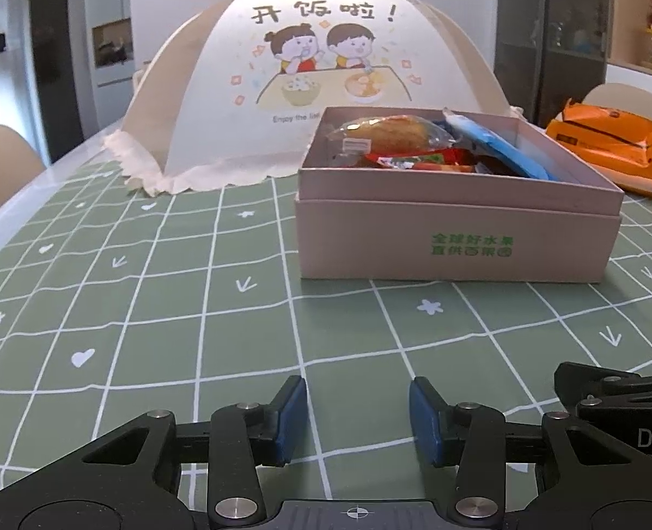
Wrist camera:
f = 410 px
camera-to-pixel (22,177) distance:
32.5 in
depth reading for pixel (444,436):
3.6 in
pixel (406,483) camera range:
5.1 in
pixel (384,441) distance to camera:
5.7 in
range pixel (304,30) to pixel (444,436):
17.8 in
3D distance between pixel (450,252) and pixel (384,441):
4.7 in
